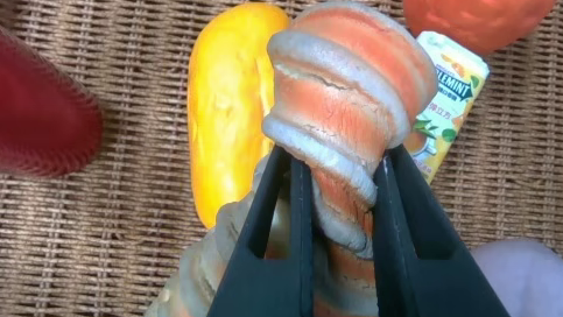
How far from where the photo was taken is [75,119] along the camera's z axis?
0.611ft

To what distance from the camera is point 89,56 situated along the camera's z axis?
0.228m

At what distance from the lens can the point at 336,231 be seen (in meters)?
0.100

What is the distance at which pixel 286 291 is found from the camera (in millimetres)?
72

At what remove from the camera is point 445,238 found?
0.080m

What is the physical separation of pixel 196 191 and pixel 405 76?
118mm

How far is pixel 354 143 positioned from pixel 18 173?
0.530 ft

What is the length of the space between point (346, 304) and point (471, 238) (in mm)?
149

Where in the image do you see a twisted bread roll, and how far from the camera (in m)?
(344, 94), 0.096 m

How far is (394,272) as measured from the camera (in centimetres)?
7.8

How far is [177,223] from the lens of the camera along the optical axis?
218mm

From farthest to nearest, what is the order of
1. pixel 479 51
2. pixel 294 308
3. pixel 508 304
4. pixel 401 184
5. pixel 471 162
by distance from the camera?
pixel 471 162 > pixel 479 51 > pixel 508 304 > pixel 401 184 > pixel 294 308

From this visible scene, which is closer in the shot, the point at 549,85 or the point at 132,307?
the point at 132,307

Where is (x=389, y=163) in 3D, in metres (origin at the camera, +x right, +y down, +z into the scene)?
(0.029, 0.001, 0.100)

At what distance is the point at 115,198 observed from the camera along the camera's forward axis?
0.219 m

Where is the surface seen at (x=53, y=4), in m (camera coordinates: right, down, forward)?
(-0.134, -0.091, 0.231)

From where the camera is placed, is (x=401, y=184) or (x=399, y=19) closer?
(x=401, y=184)

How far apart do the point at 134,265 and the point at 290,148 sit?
0.501ft
